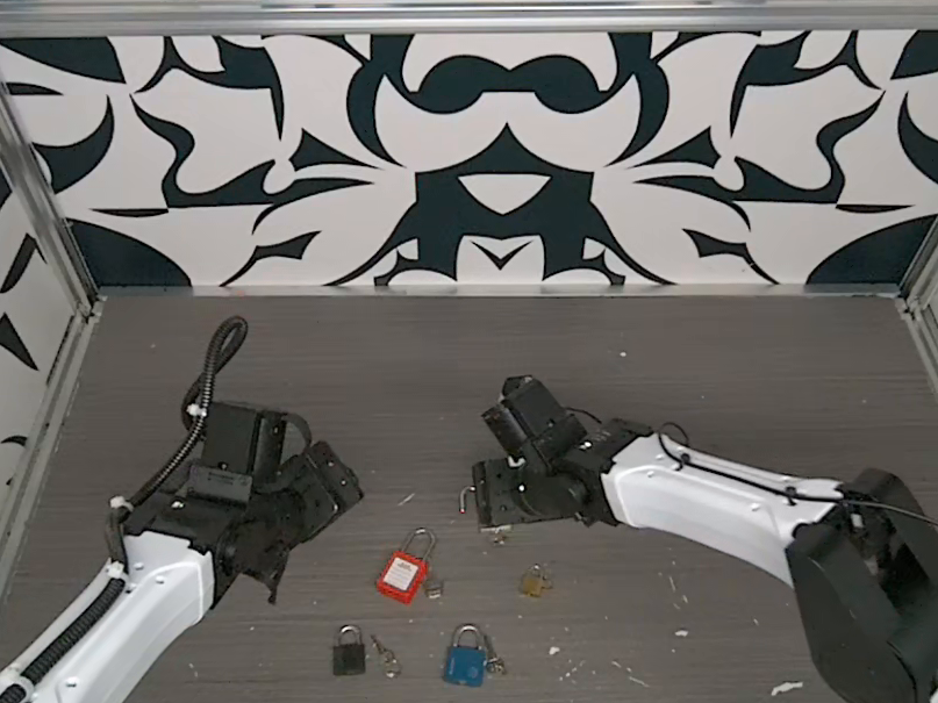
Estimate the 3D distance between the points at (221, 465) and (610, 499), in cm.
30.2
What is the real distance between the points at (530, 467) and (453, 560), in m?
0.21
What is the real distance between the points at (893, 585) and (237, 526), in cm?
43.9
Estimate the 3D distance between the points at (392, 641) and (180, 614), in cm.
38.9
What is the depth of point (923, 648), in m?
0.53
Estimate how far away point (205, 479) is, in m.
0.67
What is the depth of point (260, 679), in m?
0.90
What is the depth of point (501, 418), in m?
0.78
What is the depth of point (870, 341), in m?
1.24
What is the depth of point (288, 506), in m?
0.76
